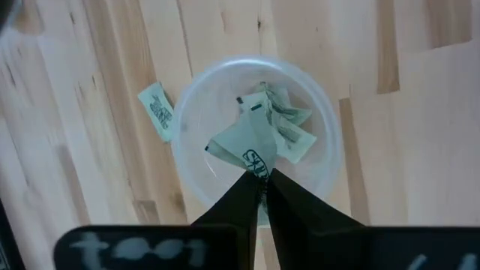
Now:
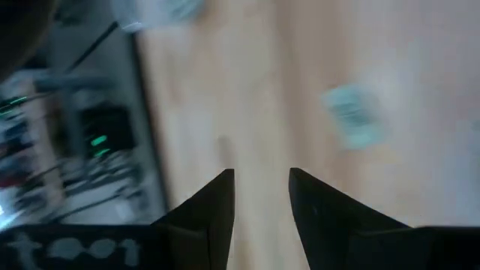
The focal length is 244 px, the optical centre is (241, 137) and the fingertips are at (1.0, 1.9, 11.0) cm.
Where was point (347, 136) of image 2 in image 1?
[161, 131]
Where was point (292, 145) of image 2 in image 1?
[122, 147]
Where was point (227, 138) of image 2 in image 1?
[66, 147]
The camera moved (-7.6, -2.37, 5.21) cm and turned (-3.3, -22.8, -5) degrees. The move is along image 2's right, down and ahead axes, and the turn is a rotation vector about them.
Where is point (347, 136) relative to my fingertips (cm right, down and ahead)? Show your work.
Match in image 1: (161, 131)
Lens distortion: small
Without the rotation = (161, 131) rotated by (3.3, 22.8, 5) degrees = (262, 115)
Shift in x = 262 - 347 = -85 px
Pixels from centre = 262 - 241 = 21 px
Depth = (focal length × move right - pixels from centre × move ahead) / shift = (244 × (-7.6) - 21 × 5.21) / (-85) = (-1854.4 - 109.41) / (-85) = -1963.81 / (-85) = 23.1 cm
Right of the camera = (x - centre x) × depth / focal length = (347 - 241) × 23.1 / 244 = 10.0 cm
Down from the camera = (y - centre y) × depth / focal length = (136 - 137) × 23.1 / 244 = -0.1 cm
From the fingertips = (right, down, depth) - fingertips = (10.0, -0.1, 23.1) - (1.0, 1.9, 11.0) = (9.0, -2.0, 12.1) cm
Between the fingers? no
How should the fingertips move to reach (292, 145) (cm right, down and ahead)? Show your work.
Match in image 1: (122, 147)
Lens distortion: small
Without the rotation = (122, 147) rotated by (3.3, 22.8, 5) degrees = (227, 127)
Shift in x = 227 - 292 = -65 px
Pixels from centre = 227 - 241 = -14 px
Depth = (focal length × move right - pixels from centre × move ahead) / shift = (244 × (-7.6) - (-14) × 5.21) / (-65) = (-1854.4 - (-72.94)) / (-65) = -1781.46 / (-65) = 27.4 cm
Right of the camera = (x - centre x) × depth / focal length = (292 - 241) × 27.4 / 244 = 5.7 cm
Down from the camera = (y - centre y) × depth / focal length = (145 - 137) × 27.4 / 244 = 0.9 cm
From the fingertips = (right, down, depth) - fingertips = (5.7, 0.9, 27.4) - (1.0, 1.9, 11.0) = (4.7, -1.0, 16.4) cm
Between the fingers? no
